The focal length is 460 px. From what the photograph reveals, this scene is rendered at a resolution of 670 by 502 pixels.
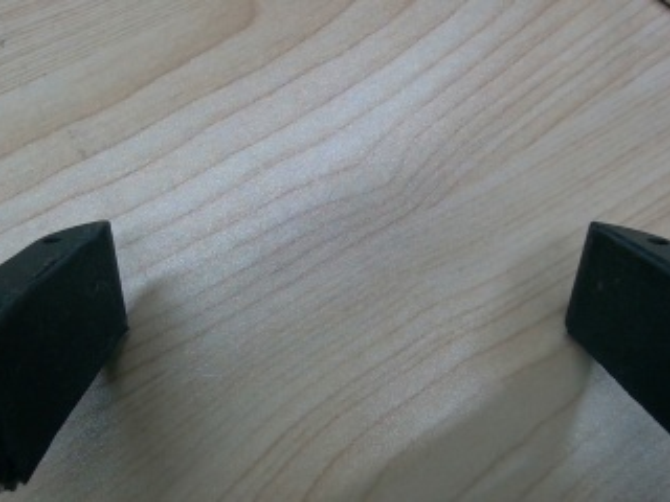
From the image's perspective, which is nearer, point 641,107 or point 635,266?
point 635,266

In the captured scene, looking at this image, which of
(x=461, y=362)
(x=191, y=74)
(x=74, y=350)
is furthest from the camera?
(x=191, y=74)

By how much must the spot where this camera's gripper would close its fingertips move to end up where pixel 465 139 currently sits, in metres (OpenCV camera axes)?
(0.028, -0.030, 0.004)

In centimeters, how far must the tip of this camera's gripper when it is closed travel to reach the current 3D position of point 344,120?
3.6

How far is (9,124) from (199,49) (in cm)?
5.2

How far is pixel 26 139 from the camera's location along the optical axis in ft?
0.356

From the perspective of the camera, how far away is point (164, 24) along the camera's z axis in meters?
0.125

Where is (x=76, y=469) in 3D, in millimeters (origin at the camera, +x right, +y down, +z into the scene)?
(-49, 41, 82)

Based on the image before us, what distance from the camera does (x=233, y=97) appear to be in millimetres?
117

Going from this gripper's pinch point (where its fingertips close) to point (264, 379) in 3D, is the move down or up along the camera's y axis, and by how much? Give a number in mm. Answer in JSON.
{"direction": "down", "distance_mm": 24}

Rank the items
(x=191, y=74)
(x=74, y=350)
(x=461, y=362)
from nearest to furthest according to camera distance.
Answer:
(x=74, y=350) → (x=461, y=362) → (x=191, y=74)

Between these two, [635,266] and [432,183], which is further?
[432,183]

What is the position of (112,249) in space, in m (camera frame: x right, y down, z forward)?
(-0.040, 0.000, 0.080)

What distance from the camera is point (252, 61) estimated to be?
0.398ft

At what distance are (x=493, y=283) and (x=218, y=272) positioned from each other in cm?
6.0

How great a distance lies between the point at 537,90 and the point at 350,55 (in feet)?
0.166

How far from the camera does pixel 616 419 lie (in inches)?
3.62

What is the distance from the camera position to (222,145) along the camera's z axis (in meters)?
0.111

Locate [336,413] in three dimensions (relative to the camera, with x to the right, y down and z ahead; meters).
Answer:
(0.000, 0.032, 0.089)

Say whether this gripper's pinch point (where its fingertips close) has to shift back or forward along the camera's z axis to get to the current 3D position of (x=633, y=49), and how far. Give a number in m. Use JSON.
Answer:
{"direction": "forward", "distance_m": 0.018}

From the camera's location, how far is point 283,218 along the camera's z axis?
10.5cm

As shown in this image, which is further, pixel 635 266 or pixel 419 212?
pixel 419 212

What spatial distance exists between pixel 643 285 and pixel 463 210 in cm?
4.4

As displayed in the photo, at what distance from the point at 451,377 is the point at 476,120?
0.065 metres

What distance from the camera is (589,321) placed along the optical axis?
83 mm

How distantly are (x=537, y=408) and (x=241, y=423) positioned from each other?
59 millimetres

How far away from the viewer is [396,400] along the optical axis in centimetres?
9.1
